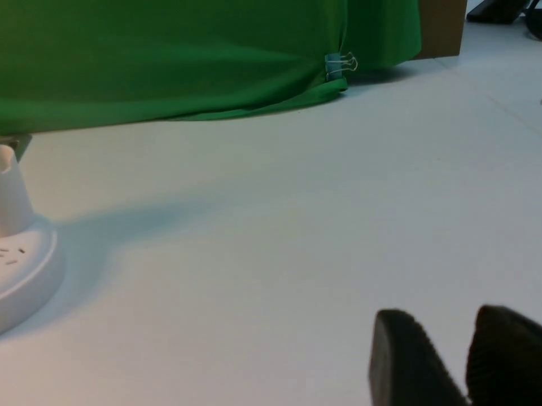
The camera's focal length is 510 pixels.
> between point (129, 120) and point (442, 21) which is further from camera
point (442, 21)
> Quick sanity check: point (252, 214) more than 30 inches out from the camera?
no
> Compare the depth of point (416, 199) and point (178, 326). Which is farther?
point (416, 199)
